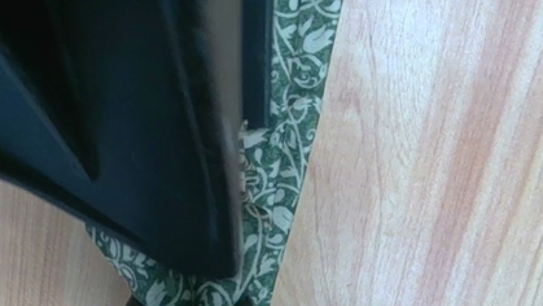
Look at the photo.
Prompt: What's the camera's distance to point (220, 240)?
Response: 9.8 cm

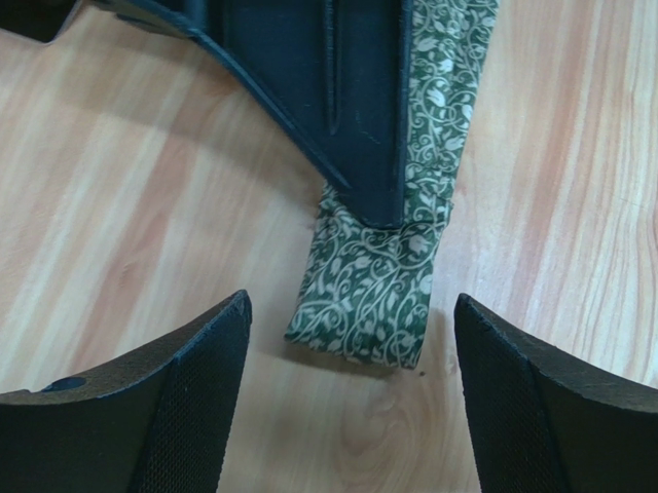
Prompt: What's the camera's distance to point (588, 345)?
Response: 15.5 cm

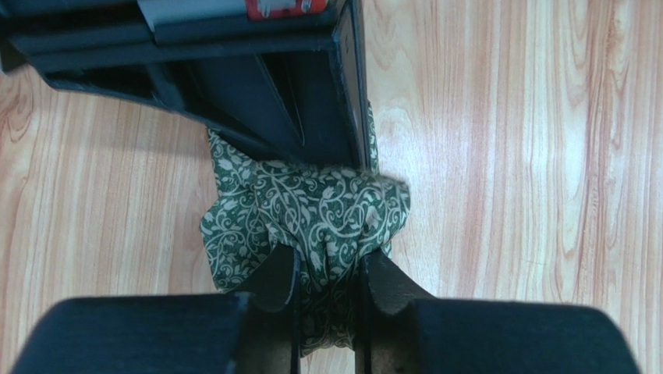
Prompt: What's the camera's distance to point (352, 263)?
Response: 10.0 cm

